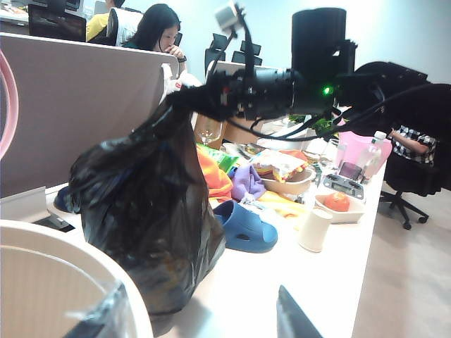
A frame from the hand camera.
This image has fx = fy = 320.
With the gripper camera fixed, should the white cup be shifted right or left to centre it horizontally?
left
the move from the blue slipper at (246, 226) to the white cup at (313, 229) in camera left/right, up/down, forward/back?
right 17.2 cm, down 1.8 cm, forward 6.2 cm
